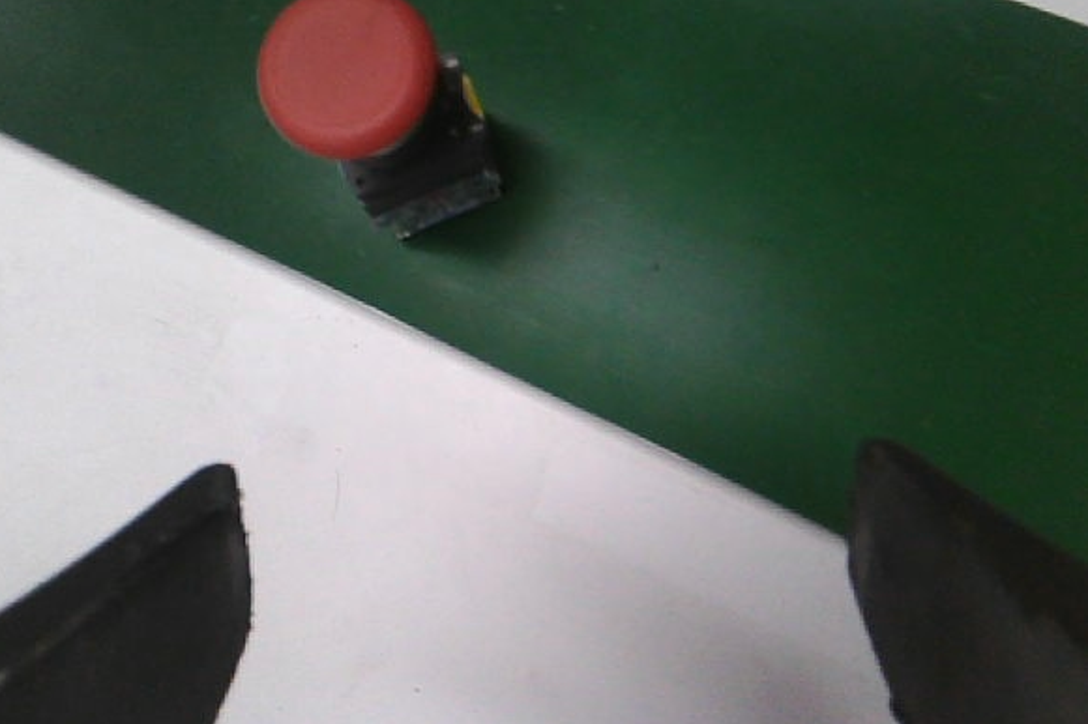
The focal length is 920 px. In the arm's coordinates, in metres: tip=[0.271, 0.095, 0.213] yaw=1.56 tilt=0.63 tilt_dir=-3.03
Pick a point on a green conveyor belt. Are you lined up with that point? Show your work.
Green conveyor belt: at (821, 208)
Where the gripper would land if lowered straight down: (612, 522)
Offset right in the image: about 0.061 m
Offset up in the image: about 0.080 m
Image right, in the arm's axes = (cos(yaw), sin(yaw)) = (cos(1.56), sin(1.56)) = (0.011, 1.000)
Image up, in the arm's axes = (-sin(yaw), cos(yaw)) = (-1.000, 0.011)
Move = offset right * image right + offset up * image up = 0.061 * (0.011, 1.000) + 0.080 * (-1.000, 0.011) = (-0.079, 0.062) m
Target = tip + move = (0.271, 0.095) + (-0.079, 0.062) = (0.192, 0.157) m
Length of the move = sqrt((-0.079)^2 + 0.062^2) = 0.100 m
Lined up (within 0.02 m)? 0.100 >= 0.02, so no
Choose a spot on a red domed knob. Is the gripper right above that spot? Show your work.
Red domed knob: at (347, 60)
Where the gripper would land if lowered straight down: (612, 522)
Offset right in the image: about -0.047 m
Offset up in the image: about 0.094 m
Image right, in the arm's axes = (cos(yaw), sin(yaw)) = (cos(1.56), sin(1.56)) = (0.011, 1.000)
Image up, in the arm's axes = (-sin(yaw), cos(yaw)) = (-1.000, 0.011)
Move = offset right * image right + offset up * image up = -0.047 * (0.011, 1.000) + 0.094 * (-1.000, 0.011) = (-0.095, -0.046) m
Target = tip + move = (0.271, 0.095) + (-0.095, -0.046) = (0.176, 0.049) m
Length of the move = sqrt((-0.095)^2 + (-0.046)^2) = 0.106 m
Lined up (within 0.02 m)? 0.106 >= 0.02, so no
